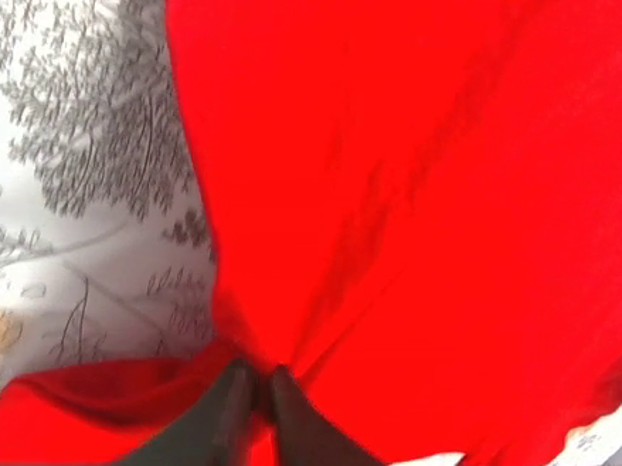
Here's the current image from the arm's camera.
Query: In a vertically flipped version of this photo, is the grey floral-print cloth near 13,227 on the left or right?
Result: left
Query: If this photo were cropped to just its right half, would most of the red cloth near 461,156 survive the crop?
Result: yes
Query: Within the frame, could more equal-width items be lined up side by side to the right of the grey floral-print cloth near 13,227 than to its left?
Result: yes
